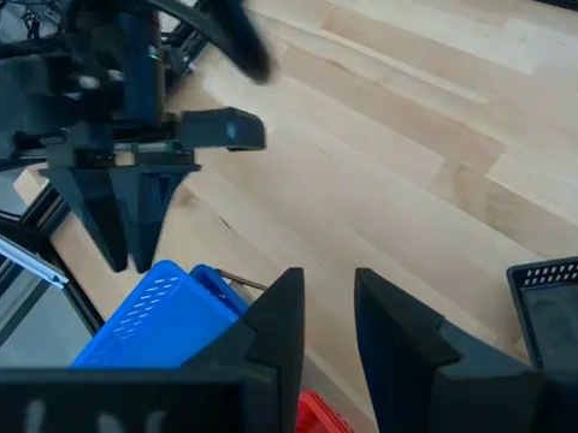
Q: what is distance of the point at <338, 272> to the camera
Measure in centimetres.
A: About 48.6 cm from the camera.
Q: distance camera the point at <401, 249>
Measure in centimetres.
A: Somewhere near 46.6 cm.
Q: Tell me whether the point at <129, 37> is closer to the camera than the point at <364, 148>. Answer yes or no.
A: yes
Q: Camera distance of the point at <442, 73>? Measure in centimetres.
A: I'd estimate 51.5 cm.
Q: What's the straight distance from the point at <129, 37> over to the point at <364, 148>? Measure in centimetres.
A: Roughly 36.1 cm.
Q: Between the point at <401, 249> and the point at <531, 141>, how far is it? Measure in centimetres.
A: Estimated: 19.6 cm.
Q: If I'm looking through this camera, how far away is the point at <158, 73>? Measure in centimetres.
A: Roughly 22.9 cm.
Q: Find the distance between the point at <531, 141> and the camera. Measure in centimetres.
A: Somewhere near 44.8 cm.
